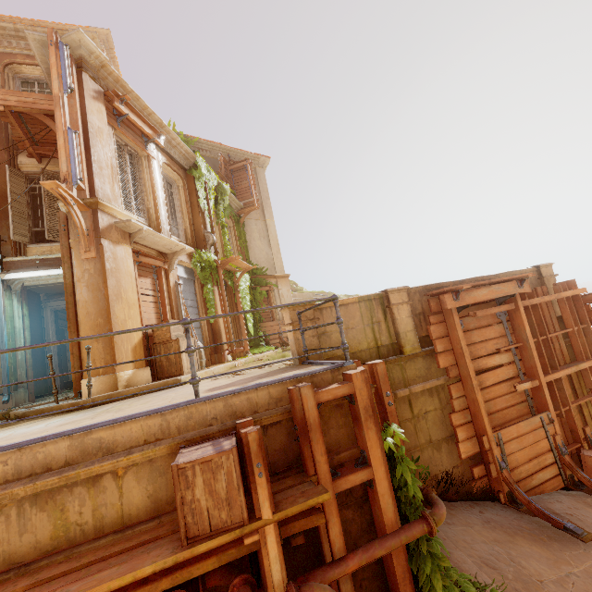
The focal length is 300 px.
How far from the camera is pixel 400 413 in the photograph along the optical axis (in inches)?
243

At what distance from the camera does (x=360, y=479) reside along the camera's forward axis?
11.3ft

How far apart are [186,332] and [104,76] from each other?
9.42m

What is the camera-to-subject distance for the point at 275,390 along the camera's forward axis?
3727mm

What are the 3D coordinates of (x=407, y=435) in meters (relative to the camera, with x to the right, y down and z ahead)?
(2.31, 2.89, 6.14)

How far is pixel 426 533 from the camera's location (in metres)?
3.46

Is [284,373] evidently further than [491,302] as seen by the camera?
No

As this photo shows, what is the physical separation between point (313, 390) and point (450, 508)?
4.53 m

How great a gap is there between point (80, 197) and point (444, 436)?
9967 millimetres

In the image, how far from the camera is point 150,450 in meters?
3.08

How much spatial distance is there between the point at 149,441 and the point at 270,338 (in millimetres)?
14381

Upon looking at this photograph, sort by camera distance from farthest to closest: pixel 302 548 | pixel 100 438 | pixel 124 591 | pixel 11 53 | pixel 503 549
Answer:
pixel 11 53, pixel 503 549, pixel 302 548, pixel 100 438, pixel 124 591

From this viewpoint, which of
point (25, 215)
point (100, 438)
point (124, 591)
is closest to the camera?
point (124, 591)

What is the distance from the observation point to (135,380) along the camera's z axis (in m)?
7.05

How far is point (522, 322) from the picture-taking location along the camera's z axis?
23.5ft

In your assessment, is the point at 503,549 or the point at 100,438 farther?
the point at 503,549

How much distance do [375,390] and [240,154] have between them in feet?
62.4

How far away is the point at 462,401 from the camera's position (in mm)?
6535

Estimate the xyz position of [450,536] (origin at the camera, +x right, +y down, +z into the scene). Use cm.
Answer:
(249, 388, 479)

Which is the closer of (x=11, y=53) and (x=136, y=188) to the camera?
(x=136, y=188)

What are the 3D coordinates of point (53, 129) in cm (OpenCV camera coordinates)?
(-692, -473, 844)

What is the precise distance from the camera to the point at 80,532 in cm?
282

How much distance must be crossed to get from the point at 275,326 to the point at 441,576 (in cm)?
1490
